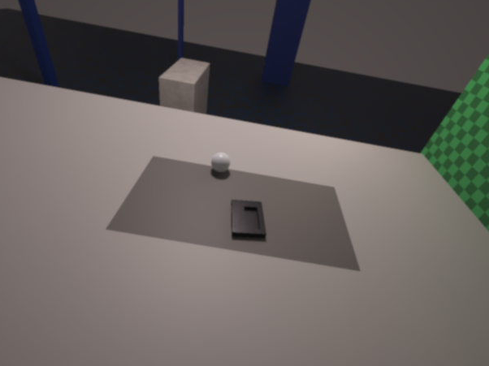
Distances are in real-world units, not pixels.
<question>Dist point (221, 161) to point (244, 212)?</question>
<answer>About 15.0 cm</answer>
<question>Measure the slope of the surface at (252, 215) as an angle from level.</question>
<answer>About 1°</answer>
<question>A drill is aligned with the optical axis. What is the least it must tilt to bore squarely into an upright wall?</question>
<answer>About 40°</answer>
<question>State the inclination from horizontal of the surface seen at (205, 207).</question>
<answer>About 0°</answer>
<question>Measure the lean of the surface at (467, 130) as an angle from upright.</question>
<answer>About 0°</answer>
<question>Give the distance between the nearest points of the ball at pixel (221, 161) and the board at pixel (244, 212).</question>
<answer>About 10.0 cm</answer>
